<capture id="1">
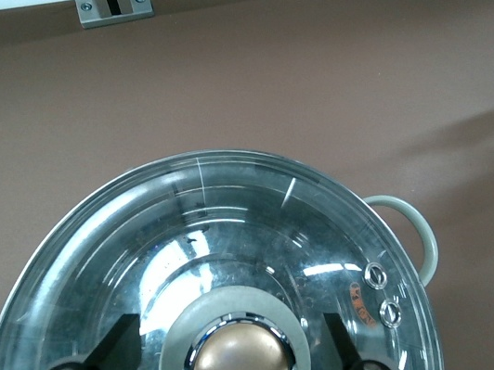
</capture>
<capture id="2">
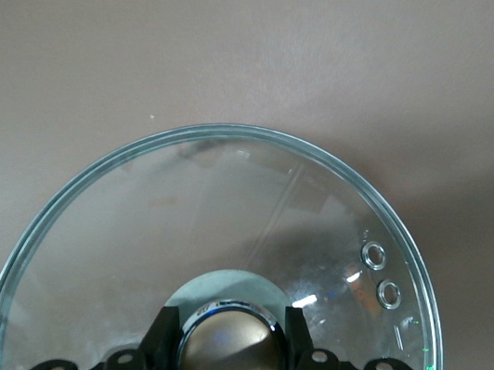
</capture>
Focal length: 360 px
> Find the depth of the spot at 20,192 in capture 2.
approximately 30.7cm
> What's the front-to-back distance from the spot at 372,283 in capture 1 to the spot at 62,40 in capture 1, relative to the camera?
approximately 20.4cm
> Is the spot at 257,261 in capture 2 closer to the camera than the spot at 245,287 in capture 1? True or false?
false
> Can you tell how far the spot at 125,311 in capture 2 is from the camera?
approximately 26.6cm
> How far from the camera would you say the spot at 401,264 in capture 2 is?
approximately 21.4cm
